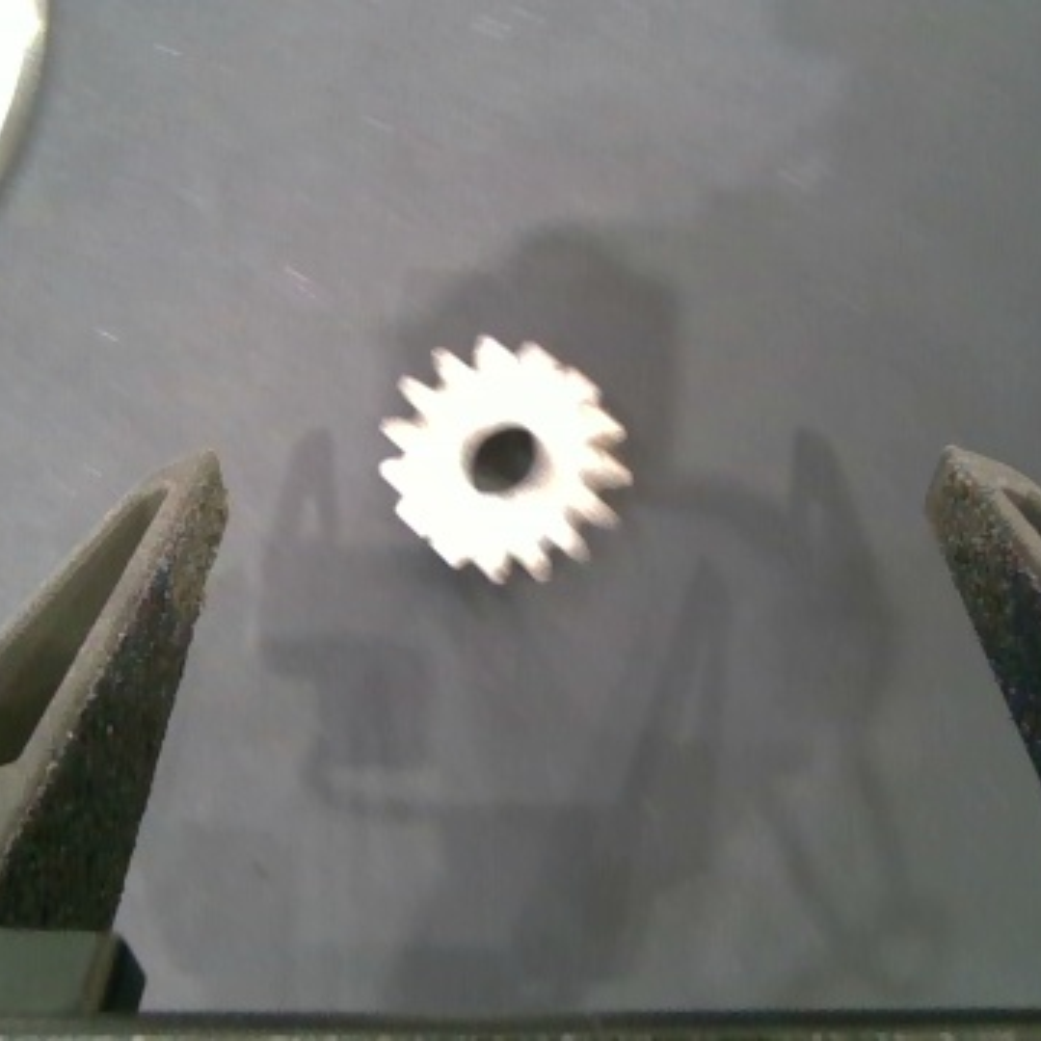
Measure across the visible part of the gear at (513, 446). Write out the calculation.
Actual size ≈ 4.1 cm
Edge pixels: (429, 540), (580, 373)
Apparent size = √((580 − 429)² + (540 − 373)²) = 225 px
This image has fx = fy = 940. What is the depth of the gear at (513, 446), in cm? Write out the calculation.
Distance from the camera = focal length × actual size / apparent size = 940 × 4.1 / 225 = 17.1 cm
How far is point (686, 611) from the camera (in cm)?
19.9
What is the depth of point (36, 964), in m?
0.061
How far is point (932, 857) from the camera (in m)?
0.207
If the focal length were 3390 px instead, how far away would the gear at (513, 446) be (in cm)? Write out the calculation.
Distance from the camera = focal length × actual size / apparent size = 3390 × 4.1 / 225 = 61.8 cm
